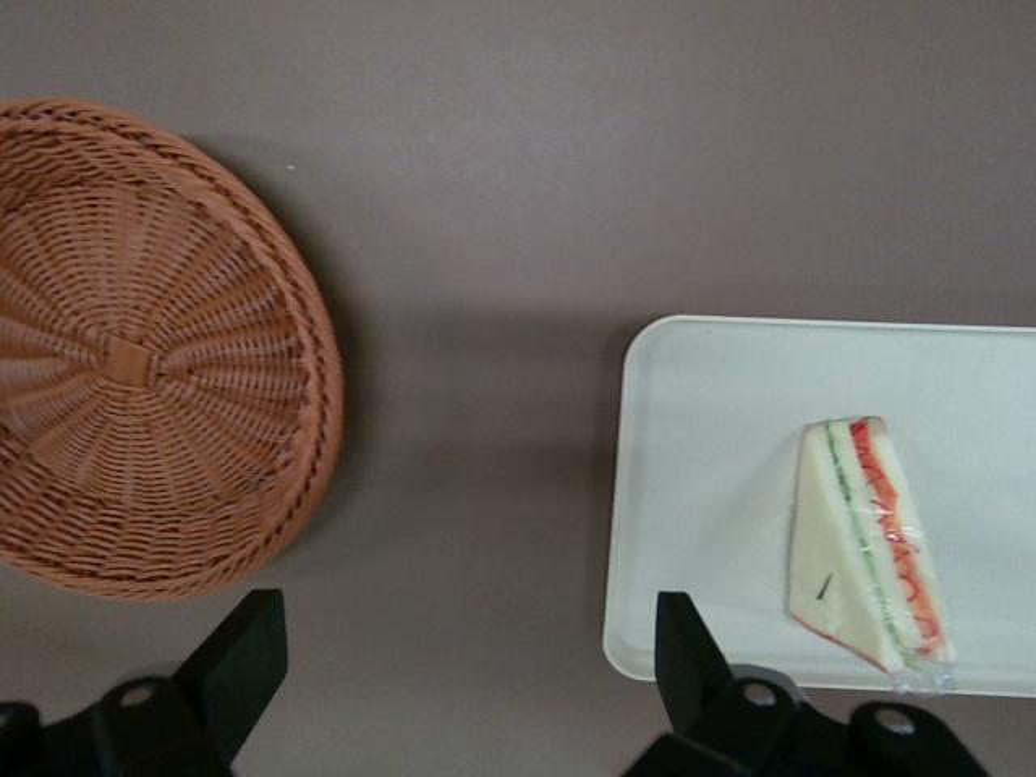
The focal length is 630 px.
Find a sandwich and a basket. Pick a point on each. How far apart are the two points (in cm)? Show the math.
Sandwich: pixel (866, 552), depth ≈ 35.9 cm
Basket: pixel (148, 358), depth ≈ 39.1 cm
Difference across the image ≈ 44.7 cm
Depth difference = 39.1 − 35.9 = 3.2 cm
Straight-line distance = √(difference across the image² + depth difference²) = √(44.7² + 3.2²) = 44.8 cm
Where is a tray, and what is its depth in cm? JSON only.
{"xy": [713, 488], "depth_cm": 41.8}
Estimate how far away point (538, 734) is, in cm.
48.0
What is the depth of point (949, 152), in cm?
35.7
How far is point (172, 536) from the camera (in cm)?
41.6
